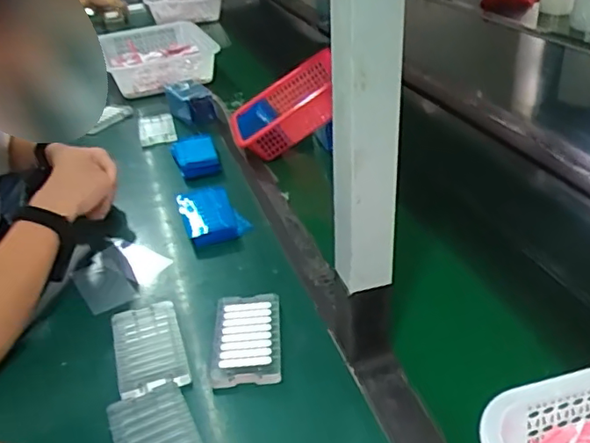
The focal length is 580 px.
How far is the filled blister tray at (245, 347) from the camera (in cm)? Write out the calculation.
Endpoints: (235, 296), (235, 386)
True size ≈ 9.4 cm
Size in the image = 386 - 296 = 90 px
Distance = focal length × true size / size in the image = 580 × 9.4 / 90 = 60.6 cm
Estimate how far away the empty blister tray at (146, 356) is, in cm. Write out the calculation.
Endpoints: (125, 310), (145, 393)
True size ≈ 8.9 cm
Size in the image = √((145 - 125)² + (393 - 310)²) = 85 px
Distance = focal length × true size / size in the image = 580 × 8.9 / 85 = 60.7 cm
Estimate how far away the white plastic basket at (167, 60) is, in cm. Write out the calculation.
Endpoints: (107, 69), (220, 48)
True size ≈ 27.4 cm
Size in the image = √((220 - 107)² + (69 - 48)²) = 115 px
Distance = focal length × true size / size in the image = 580 × 27.4 / 115 = 138.2 cm
